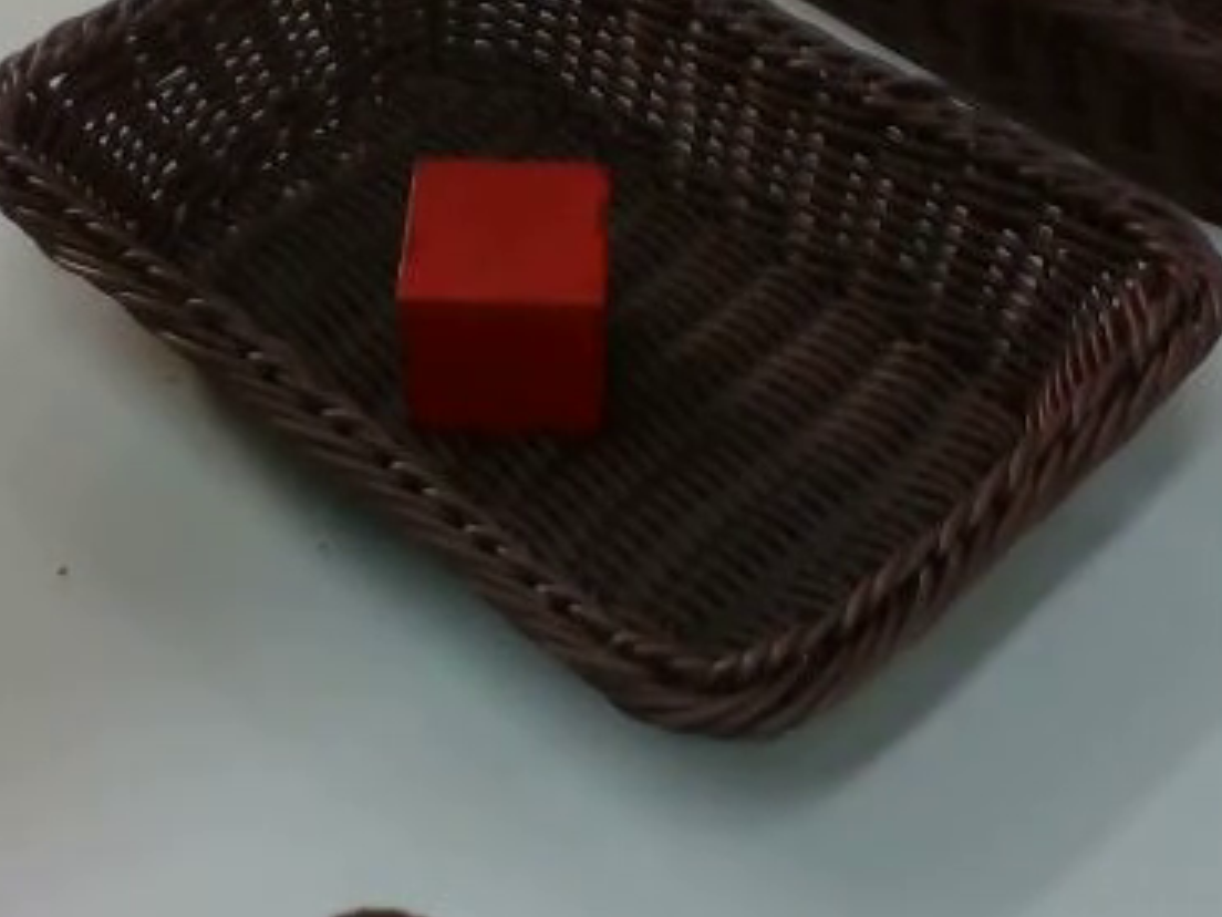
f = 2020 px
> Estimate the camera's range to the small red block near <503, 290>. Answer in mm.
479
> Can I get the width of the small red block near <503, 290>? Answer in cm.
4.9
